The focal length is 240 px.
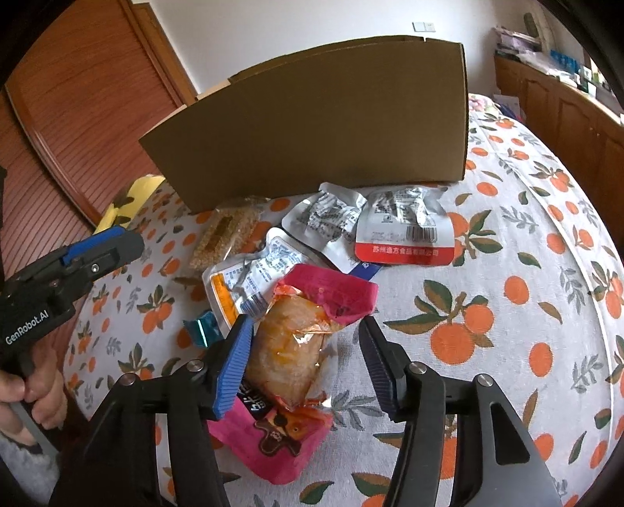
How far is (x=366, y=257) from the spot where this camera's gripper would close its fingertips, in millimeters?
56

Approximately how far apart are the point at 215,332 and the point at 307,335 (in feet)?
0.240

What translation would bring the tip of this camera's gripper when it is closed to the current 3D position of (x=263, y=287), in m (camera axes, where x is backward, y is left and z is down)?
(-0.022, 0.028, -0.018)

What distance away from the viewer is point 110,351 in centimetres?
18.2

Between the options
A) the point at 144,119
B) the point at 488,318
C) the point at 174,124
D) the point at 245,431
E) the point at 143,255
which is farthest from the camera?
the point at 144,119

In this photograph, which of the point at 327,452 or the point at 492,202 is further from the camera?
the point at 492,202

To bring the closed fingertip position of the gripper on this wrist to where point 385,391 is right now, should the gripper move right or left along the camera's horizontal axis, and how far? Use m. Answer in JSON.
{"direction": "right", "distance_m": 0.026}

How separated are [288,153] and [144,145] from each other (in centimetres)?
15.9

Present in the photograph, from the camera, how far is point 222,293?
0.151 metres

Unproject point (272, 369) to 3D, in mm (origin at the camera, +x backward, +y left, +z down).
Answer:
(-98, 15, 49)

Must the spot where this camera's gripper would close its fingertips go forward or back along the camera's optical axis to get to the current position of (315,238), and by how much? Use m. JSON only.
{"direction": "forward", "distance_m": 0.040}

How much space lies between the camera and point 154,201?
1.244 ft

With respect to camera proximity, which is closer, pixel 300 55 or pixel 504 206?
pixel 504 206

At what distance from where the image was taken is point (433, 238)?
13.7 cm

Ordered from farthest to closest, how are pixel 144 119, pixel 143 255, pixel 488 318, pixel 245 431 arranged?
pixel 144 119 > pixel 143 255 > pixel 488 318 > pixel 245 431

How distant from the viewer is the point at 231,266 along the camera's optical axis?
16.3 centimetres

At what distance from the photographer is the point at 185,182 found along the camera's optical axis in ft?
0.768

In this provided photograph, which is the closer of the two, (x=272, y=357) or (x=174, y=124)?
(x=272, y=357)

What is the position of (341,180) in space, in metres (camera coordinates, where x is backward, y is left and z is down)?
(-0.204, -0.031, -0.069)

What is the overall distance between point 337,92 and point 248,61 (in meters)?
1.999

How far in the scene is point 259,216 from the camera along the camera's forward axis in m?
0.221

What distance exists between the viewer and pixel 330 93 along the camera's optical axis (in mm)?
138

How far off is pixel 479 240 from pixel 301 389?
14.9cm

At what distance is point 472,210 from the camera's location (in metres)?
0.152

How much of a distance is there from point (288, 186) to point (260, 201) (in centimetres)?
3.4

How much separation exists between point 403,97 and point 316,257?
131mm

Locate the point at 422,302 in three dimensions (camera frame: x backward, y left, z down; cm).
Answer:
(-12.8, -6.9, 2.6)
